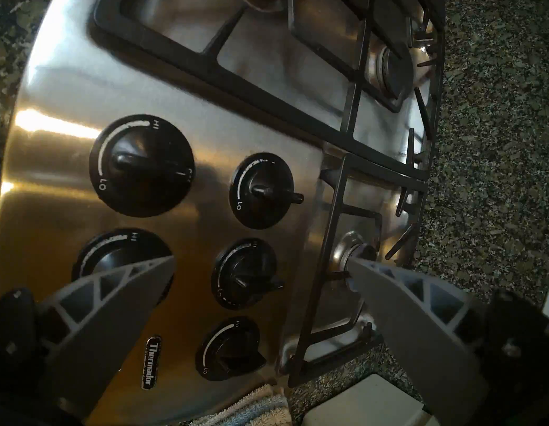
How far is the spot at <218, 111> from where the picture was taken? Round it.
19 centimeters

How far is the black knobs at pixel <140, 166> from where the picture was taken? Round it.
14 centimeters

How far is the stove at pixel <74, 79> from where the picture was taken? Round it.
12 centimeters

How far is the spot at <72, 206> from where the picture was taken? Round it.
14 centimeters

